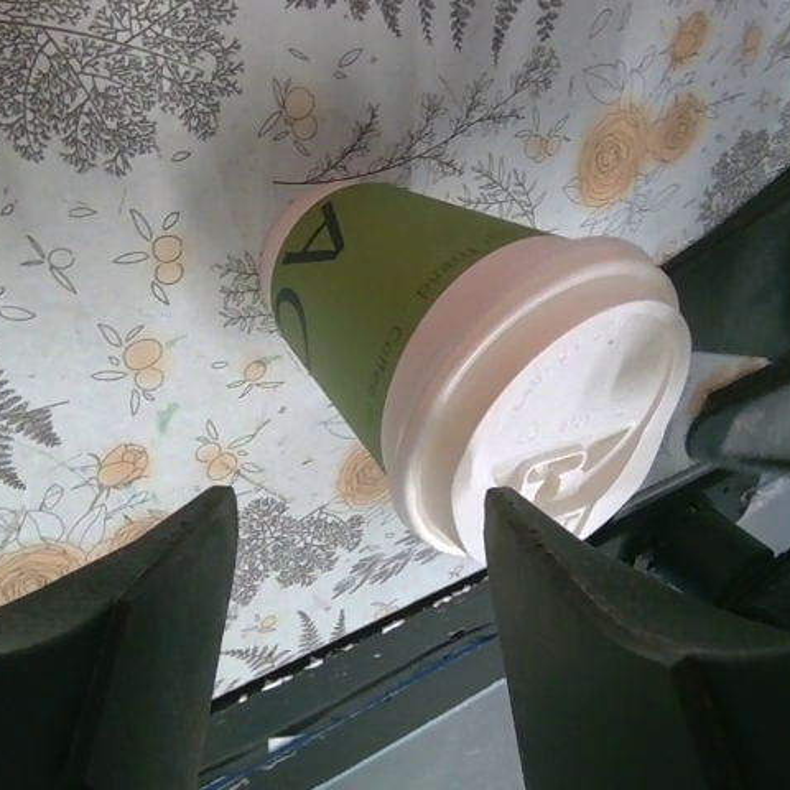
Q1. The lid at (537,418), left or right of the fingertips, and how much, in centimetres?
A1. 3.9 cm right

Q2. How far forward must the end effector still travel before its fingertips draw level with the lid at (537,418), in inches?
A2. Roughly 0.7 in

